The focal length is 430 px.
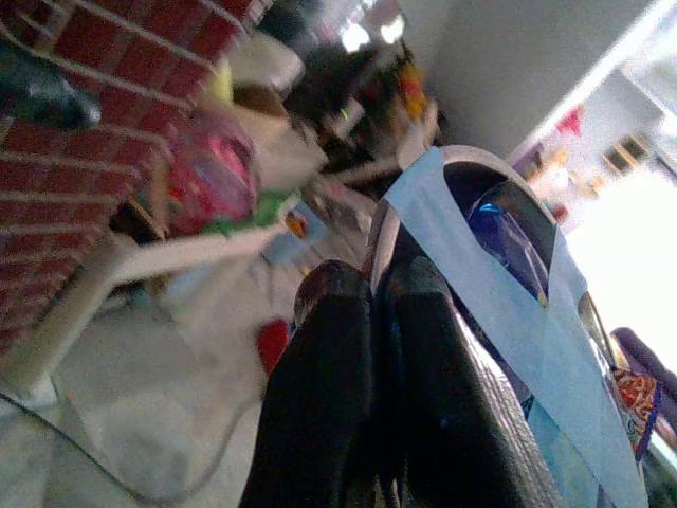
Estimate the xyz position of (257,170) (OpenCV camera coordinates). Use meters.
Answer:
(-0.149, -0.147, 0.802)

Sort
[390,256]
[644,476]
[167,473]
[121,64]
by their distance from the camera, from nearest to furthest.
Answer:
[390,256] → [644,476] → [121,64] → [167,473]

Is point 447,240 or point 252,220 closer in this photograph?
point 447,240

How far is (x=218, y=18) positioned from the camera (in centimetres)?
36.8

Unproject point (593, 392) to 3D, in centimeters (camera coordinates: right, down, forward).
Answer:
(8.6, 4.7, 14.3)

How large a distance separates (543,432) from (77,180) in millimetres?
475

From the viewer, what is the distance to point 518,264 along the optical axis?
14.9 cm

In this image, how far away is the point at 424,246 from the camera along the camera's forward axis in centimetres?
10.8

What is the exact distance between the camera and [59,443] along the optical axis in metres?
0.725

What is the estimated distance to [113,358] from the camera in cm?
86.0

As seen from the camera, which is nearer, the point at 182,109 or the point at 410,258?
the point at 410,258

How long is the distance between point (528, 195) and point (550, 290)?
39 mm

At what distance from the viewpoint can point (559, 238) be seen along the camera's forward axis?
178 millimetres

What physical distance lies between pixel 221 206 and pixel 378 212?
721 mm

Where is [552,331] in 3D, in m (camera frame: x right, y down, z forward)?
(0.071, 0.027, 0.142)

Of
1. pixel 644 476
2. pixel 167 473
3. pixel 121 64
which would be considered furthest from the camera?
pixel 167 473

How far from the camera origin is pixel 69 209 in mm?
475

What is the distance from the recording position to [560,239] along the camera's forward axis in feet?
0.587

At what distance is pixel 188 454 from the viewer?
2.782 feet

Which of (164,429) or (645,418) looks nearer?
(645,418)

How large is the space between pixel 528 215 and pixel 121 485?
0.851 meters

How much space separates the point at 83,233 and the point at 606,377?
0.563 meters

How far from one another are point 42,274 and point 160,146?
253mm
